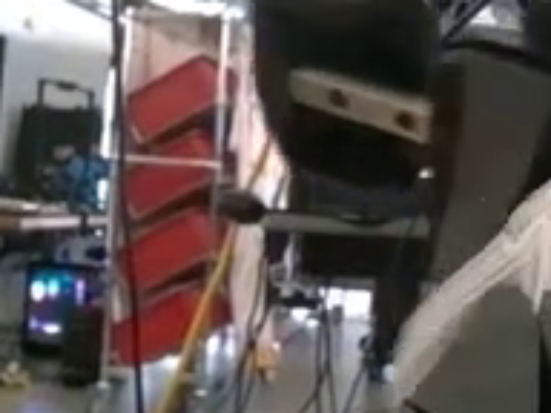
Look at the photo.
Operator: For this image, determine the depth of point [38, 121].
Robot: 5.246 meters.
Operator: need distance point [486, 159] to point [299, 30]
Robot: About 0.065 meters.
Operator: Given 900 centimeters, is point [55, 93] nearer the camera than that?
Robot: yes
